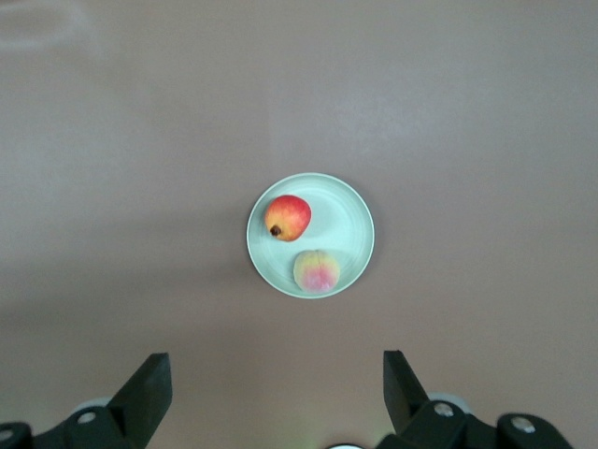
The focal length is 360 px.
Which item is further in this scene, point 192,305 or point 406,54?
point 192,305

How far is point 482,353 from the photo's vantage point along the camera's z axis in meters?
0.686

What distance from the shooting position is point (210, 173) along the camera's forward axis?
647 mm

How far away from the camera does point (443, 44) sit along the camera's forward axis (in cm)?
59.3

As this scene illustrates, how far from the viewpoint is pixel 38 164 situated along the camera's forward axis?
25.80 inches

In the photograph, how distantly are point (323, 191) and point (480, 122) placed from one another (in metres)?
0.292

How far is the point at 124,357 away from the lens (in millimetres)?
718

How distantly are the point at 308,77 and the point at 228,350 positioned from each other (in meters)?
0.527

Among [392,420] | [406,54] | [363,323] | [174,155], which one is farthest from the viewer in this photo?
[363,323]

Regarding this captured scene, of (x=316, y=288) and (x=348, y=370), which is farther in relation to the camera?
(x=348, y=370)

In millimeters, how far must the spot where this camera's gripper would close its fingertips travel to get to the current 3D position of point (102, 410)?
75

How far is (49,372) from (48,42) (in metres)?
0.629

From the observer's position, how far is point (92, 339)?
713 mm

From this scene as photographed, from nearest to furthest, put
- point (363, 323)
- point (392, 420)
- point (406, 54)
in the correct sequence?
1. point (392, 420)
2. point (406, 54)
3. point (363, 323)

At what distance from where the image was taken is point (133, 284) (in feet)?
2.263

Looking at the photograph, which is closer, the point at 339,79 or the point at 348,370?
the point at 339,79

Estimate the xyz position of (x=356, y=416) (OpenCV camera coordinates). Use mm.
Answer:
(111, 382, 720)

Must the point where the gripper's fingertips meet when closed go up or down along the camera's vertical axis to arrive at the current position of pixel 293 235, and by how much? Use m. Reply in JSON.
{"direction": "up", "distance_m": 0.045}

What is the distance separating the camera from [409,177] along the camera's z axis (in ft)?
2.082

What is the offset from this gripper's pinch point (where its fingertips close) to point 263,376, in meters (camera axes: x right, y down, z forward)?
(-0.064, 0.237, 0.548)

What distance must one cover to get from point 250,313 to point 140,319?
0.218m

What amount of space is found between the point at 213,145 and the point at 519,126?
52.7cm

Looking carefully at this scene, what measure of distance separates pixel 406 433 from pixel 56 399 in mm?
895

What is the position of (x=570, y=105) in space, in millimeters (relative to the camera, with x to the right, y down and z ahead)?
(452, -203, 601)

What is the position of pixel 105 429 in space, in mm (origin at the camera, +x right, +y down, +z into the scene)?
(-53, 55, 97)

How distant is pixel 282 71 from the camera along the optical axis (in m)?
0.610

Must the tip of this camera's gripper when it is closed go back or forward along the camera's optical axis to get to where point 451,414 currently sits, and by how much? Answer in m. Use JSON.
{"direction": "back", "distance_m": 0.063}
